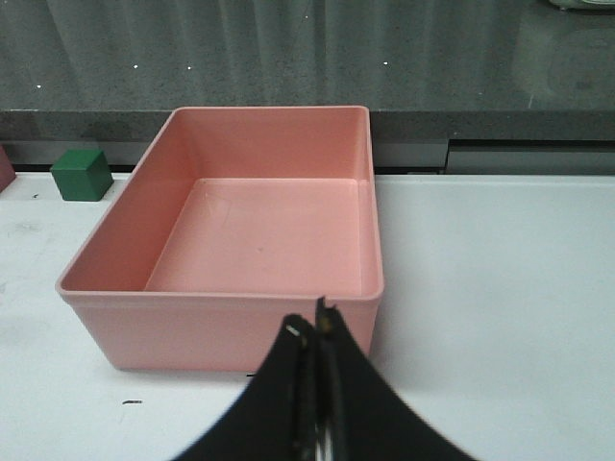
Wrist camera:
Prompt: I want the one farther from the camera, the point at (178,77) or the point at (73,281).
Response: The point at (178,77)

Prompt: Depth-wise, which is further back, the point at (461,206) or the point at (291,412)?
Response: The point at (461,206)

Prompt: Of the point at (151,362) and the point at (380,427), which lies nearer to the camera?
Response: The point at (380,427)

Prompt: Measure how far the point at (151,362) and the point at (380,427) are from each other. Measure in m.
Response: 0.366 m

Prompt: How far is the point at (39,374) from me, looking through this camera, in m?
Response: 0.411 m

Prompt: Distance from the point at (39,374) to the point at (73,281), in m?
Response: 0.109 m

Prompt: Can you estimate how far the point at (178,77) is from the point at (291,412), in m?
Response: 0.680 m

